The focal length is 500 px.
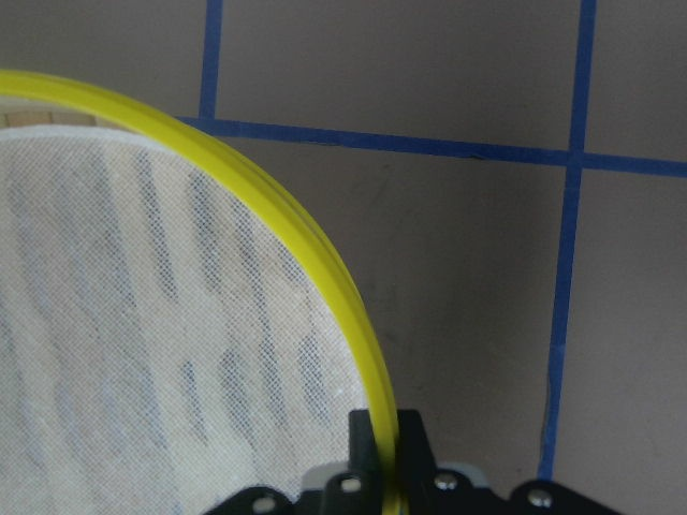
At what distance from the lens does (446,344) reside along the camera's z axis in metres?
0.317

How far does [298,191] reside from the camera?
311 mm

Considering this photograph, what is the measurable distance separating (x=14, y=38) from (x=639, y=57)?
39.0 centimetres

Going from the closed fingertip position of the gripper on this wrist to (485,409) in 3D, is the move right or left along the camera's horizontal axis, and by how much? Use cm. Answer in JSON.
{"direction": "right", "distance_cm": 7.6}

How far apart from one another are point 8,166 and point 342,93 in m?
0.200

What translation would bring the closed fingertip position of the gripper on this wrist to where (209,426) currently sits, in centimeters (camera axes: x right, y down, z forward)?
(-5.7, -0.3, 0.5)

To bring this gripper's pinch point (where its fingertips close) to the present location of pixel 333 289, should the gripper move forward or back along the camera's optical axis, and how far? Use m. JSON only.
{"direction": "back", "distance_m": 0.030}

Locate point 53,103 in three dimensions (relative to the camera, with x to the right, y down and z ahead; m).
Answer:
(-0.084, -0.043, 0.139)

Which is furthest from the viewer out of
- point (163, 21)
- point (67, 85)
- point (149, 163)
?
point (163, 21)

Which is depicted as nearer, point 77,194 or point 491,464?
point 77,194

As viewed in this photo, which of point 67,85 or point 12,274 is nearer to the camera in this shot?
point 67,85

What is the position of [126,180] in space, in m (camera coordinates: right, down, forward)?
(-0.068, -0.022, 0.152)

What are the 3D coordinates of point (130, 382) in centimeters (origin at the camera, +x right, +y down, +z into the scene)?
(-7.4, 4.3, 16.6)

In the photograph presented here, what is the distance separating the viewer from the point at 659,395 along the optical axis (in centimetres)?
32.0

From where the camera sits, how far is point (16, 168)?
0.498ft

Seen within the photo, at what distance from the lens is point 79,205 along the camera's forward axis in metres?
0.155

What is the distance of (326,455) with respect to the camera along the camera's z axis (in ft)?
0.523

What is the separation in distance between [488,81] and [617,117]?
85mm

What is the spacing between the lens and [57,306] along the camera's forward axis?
0.162 m

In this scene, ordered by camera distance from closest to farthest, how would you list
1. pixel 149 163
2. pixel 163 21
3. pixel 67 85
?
pixel 67 85 < pixel 149 163 < pixel 163 21

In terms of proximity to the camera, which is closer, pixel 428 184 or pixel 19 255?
pixel 19 255

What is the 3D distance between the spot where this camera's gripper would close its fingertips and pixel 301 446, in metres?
0.027

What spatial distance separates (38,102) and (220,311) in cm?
7.9

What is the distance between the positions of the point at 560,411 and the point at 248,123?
0.270 metres

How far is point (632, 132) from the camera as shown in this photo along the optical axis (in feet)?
1.025

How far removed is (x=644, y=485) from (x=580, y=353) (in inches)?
3.87

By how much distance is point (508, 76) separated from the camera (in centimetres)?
31.0
